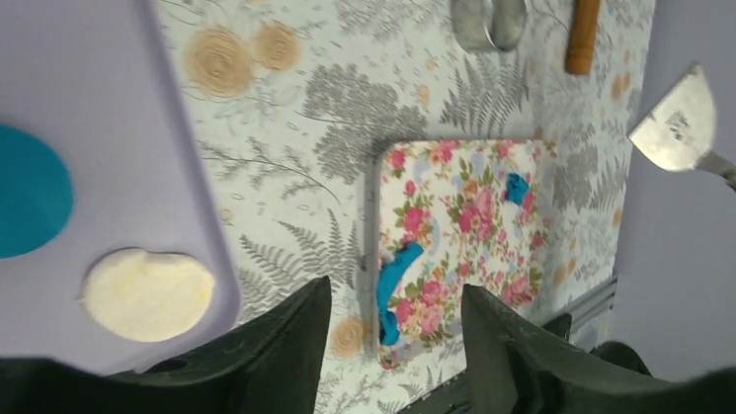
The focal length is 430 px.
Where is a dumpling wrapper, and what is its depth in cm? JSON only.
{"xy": [147, 290], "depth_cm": 24.9}
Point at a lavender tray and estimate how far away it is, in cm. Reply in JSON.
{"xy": [80, 88], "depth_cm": 21.1}
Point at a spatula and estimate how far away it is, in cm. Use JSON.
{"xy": [674, 132], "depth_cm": 38.0}
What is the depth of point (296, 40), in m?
0.285
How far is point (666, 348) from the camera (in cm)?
81.0
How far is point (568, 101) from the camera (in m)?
0.559
